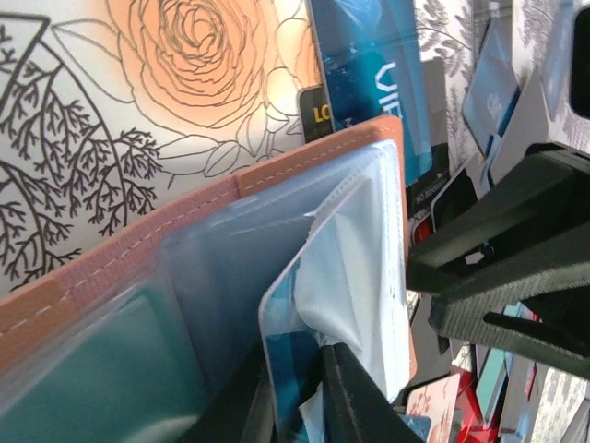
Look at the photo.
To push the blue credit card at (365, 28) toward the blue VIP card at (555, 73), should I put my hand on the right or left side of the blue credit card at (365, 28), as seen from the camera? left
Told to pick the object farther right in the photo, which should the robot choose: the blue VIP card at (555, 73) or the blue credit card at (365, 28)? the blue VIP card
